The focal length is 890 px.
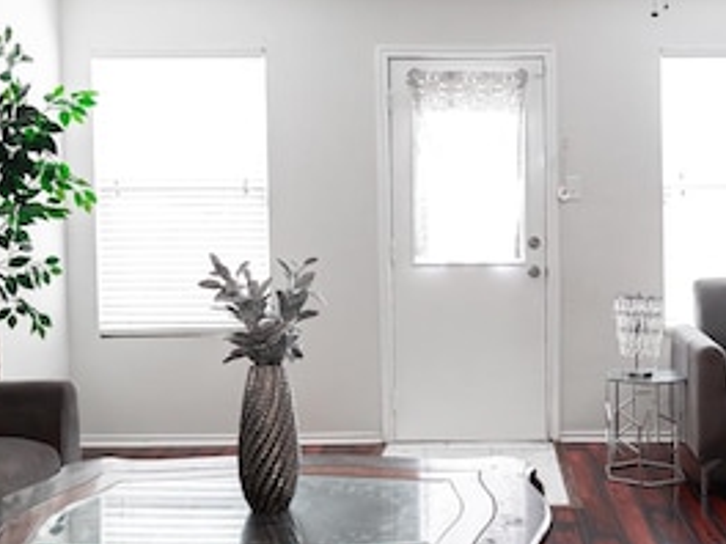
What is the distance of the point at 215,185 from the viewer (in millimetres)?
5154

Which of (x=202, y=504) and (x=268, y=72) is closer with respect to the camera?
(x=202, y=504)

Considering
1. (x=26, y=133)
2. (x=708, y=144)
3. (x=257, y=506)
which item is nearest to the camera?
(x=257, y=506)

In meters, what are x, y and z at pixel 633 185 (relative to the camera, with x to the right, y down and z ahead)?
(1.52, -0.49, 4.82)

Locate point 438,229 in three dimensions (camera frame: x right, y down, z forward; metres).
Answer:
(0.44, -0.24, 5.00)

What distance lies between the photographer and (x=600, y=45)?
483 cm

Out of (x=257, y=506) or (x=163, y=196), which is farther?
(x=163, y=196)

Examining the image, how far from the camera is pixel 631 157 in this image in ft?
15.8

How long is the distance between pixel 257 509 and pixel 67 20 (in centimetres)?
380

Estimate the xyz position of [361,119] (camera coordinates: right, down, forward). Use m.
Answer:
(0.01, -0.85, 5.03)

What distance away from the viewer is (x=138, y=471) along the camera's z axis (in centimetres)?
282

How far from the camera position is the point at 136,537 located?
7.29ft

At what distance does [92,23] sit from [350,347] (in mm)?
2299

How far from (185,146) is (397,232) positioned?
1.27 m

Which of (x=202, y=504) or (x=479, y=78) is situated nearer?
(x=202, y=504)

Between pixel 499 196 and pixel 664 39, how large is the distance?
128cm

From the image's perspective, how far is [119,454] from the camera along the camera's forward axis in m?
5.13

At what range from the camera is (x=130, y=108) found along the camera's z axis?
5221 mm

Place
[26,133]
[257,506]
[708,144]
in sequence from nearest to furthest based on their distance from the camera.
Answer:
[257,506] → [26,133] → [708,144]

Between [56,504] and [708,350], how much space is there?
265 cm

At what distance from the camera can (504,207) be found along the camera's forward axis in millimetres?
4943

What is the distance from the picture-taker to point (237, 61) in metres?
5.15

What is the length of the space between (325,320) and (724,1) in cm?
287
